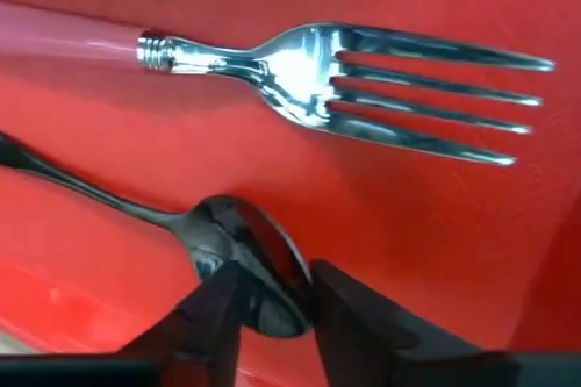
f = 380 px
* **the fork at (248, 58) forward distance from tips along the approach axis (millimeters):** 23
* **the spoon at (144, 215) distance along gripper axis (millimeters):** 39
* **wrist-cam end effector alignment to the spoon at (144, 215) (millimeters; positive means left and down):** +48, -3
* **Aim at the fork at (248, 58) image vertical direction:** up
